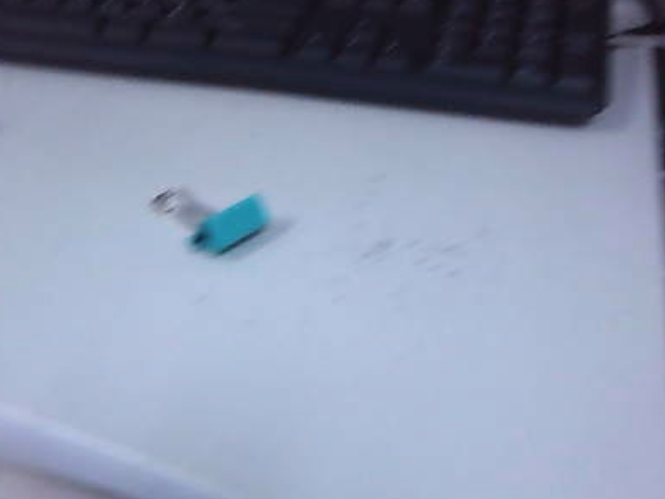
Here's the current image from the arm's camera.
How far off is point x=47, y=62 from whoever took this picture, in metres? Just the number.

0.395

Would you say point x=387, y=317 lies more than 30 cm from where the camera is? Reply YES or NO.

NO

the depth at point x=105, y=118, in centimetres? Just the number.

35.7

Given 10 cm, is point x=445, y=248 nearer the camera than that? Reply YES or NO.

NO

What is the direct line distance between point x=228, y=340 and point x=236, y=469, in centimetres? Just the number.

4.9

